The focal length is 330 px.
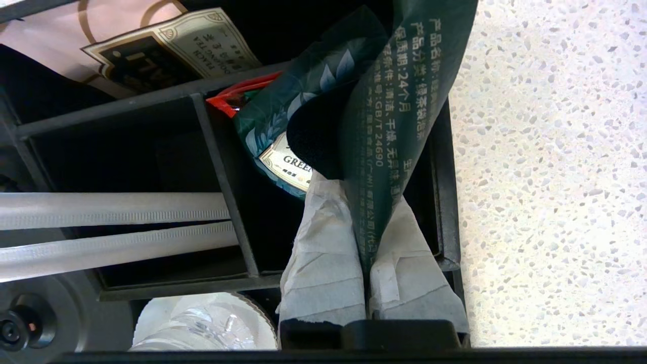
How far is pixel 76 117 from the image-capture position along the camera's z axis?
0.124m

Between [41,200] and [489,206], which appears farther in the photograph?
[489,206]

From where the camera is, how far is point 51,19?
0.113 metres

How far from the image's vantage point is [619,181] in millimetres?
165

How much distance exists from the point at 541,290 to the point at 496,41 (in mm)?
137

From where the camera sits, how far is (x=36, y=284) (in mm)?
213

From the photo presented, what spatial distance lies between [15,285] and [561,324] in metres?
0.337

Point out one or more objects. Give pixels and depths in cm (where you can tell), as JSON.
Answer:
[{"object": "compartment box", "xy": [238, 212], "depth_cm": 12.6}, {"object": "sachet", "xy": [394, 127]}]

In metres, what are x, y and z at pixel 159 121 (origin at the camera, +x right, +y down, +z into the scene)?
(-0.073, -0.028, 0.146)

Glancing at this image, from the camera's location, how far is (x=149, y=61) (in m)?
0.135

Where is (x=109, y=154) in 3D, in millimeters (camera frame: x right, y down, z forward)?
(-107, -14, 162)

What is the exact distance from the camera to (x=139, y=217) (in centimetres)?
14.9

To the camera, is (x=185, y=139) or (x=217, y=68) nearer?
(x=217, y=68)

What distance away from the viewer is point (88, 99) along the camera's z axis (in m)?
0.147

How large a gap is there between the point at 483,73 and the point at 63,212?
209 millimetres

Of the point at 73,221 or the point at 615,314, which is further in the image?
the point at 615,314

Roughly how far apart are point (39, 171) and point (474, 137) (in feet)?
0.670

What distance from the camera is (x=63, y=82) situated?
13.8 cm
